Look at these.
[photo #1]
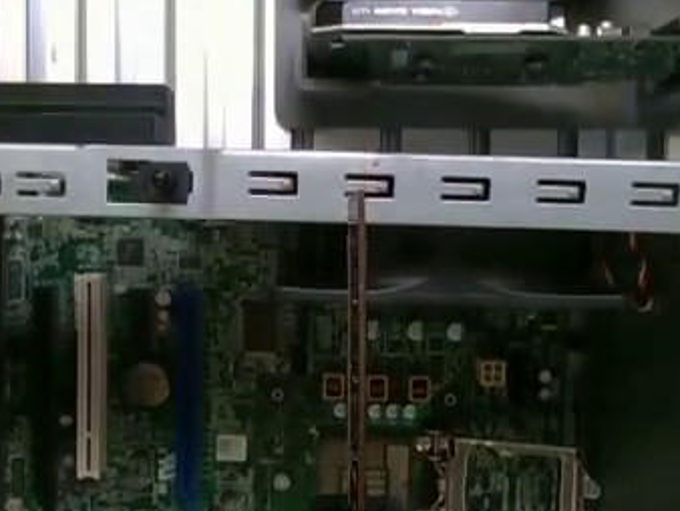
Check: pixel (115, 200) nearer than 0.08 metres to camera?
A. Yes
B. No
B
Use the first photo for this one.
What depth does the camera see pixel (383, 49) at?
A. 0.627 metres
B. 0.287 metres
B
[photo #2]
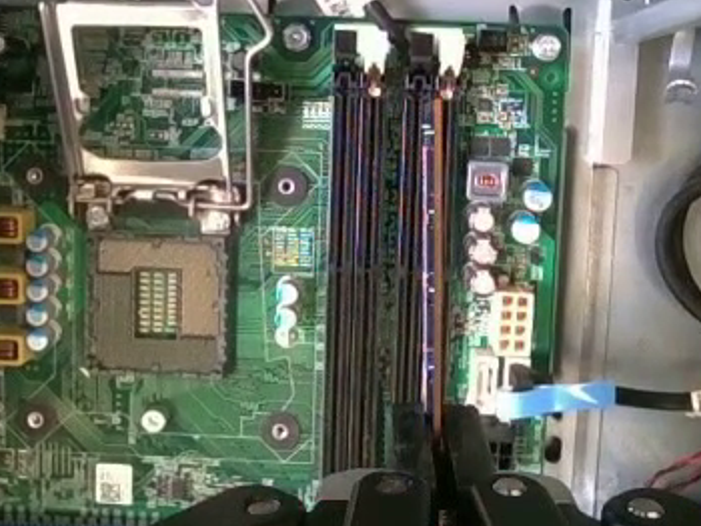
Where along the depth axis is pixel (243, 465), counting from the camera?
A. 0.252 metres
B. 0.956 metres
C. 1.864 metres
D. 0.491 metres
A
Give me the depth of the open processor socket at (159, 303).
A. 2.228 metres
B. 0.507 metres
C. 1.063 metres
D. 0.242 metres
D
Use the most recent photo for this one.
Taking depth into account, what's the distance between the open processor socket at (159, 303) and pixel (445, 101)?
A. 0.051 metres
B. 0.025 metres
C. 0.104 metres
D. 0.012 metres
C
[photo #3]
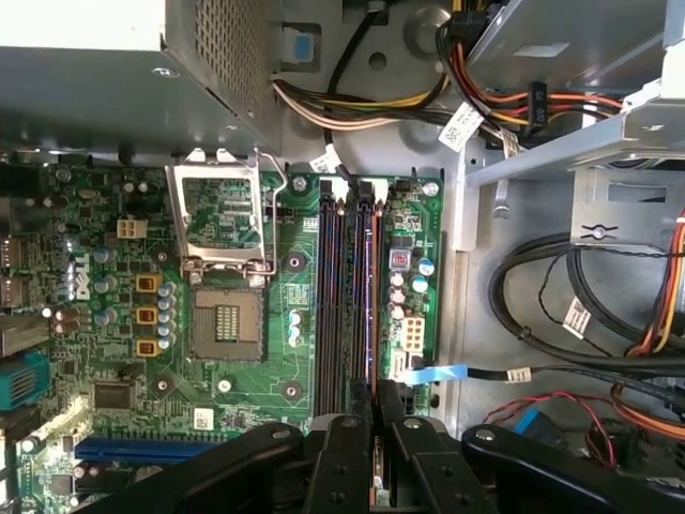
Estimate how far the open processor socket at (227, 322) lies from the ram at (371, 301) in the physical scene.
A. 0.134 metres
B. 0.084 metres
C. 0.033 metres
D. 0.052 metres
B
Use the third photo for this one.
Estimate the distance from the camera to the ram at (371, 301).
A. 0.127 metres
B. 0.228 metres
B
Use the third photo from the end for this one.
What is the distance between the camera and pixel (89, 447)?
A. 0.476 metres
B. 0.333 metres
B
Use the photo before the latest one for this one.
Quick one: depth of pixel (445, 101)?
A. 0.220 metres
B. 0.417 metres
A
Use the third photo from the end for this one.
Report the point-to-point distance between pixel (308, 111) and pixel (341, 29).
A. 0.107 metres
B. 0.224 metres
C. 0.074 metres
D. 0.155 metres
C
